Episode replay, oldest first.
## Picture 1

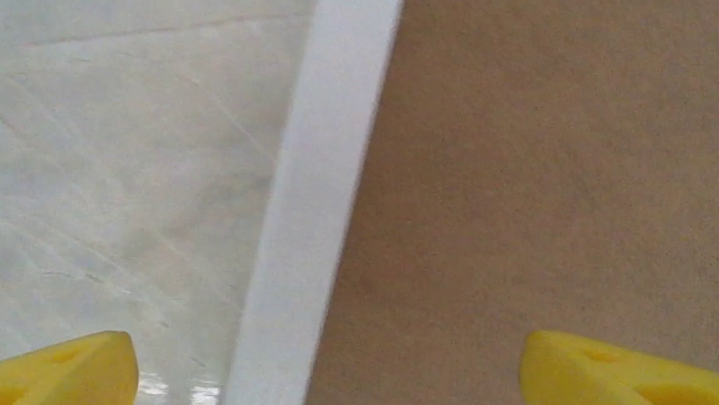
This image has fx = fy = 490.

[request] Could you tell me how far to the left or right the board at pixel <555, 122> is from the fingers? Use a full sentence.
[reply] Seen from the wrist camera, the board at pixel <555, 122> is offset from the fingertips by 7.3 cm to the right.
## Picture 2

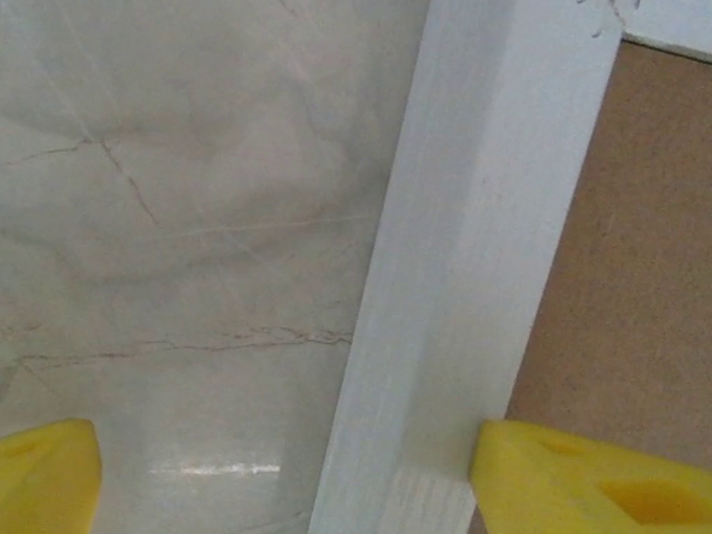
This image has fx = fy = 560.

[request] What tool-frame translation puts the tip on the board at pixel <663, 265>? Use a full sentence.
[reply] The fingertips will meet the board at pixel <663, 265> after a gripper-frame move of 7.5 cm to the right, 1.9 cm up and 2.8 cm forward.
